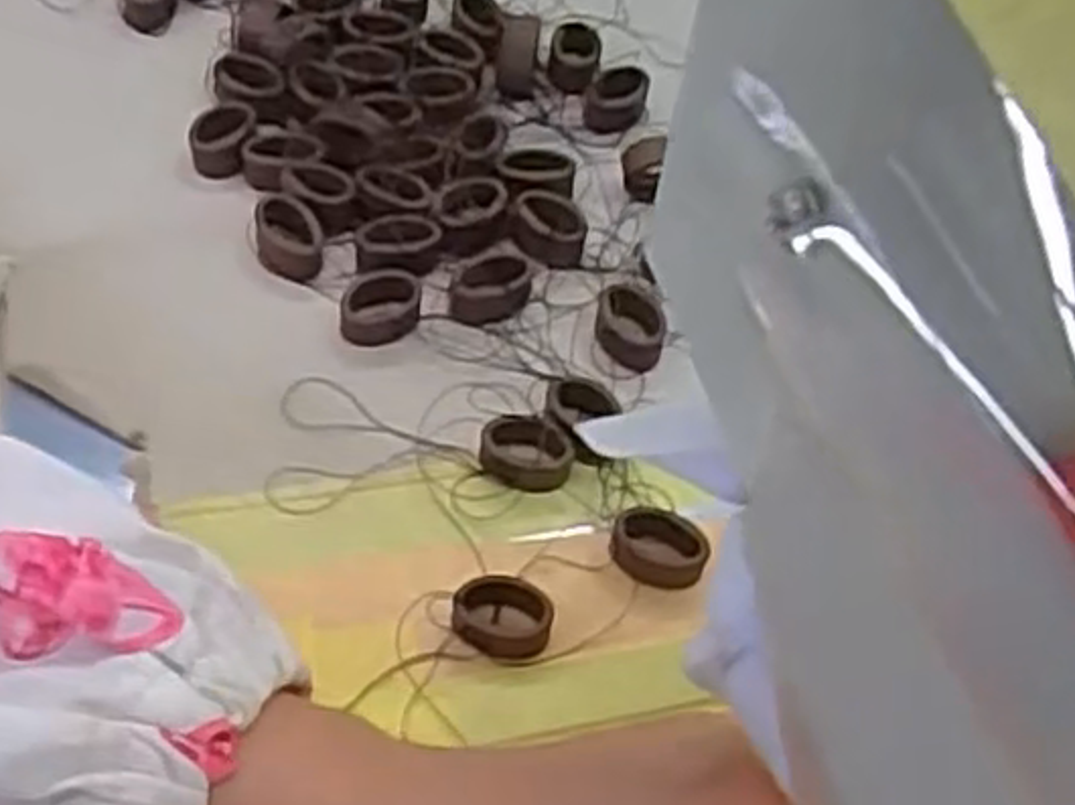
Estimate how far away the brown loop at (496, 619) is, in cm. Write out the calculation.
Endpoints: (450, 618), (554, 618)
Actual size ≈ 2.2 cm
Size in the image = 554 - 450 = 104 px
Focal length ≈ 1340 px
Depth = focal length × actual size / size in the image = 1340 × 2.2 / 104 = 28.3 cm
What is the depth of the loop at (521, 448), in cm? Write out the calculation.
Endpoints: (477, 452), (575, 452)
Actual size ≈ 2.2 cm
Size in the image = 575 - 477 = 98 px
Depth = focal length × actual size / size in the image = 1340 × 2.2 / 98 = 30.1 cm
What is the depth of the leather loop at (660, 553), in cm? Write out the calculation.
Endpoints: (609, 548), (711, 548)
Actual size ≈ 2.2 cm
Size in the image = 711 - 609 = 102 px
Depth = focal length × actual size / size in the image = 1340 × 2.2 / 102 = 28.9 cm
